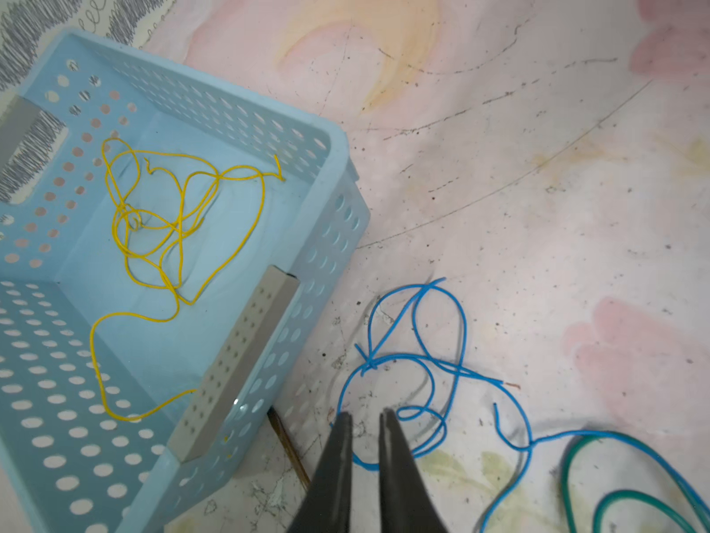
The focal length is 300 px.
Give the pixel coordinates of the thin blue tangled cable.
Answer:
[368,365]

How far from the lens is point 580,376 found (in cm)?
15.1

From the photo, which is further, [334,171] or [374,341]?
[374,341]

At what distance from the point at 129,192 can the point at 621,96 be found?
400mm

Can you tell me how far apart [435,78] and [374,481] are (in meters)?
0.254

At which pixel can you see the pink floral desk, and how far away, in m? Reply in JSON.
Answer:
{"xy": [592, 184], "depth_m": 0.168}

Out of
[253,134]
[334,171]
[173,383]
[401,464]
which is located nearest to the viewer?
[401,464]

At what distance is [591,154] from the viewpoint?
0.562ft

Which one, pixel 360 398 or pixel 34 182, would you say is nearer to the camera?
pixel 360 398

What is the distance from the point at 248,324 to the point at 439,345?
0.358 feet

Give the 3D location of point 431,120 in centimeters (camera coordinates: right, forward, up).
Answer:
(5.5, 21.2, 9.9)

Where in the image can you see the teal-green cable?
[564, 475]

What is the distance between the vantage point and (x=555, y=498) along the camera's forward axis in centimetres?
14.4

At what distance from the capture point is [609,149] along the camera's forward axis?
0.169 meters

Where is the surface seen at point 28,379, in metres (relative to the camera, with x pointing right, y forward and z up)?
(-0.203, 0.195, -0.066)

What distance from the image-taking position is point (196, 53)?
321 mm

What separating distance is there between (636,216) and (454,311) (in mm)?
109

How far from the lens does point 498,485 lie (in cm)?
15.3

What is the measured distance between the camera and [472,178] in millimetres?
192

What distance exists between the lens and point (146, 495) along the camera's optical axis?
12.2 cm
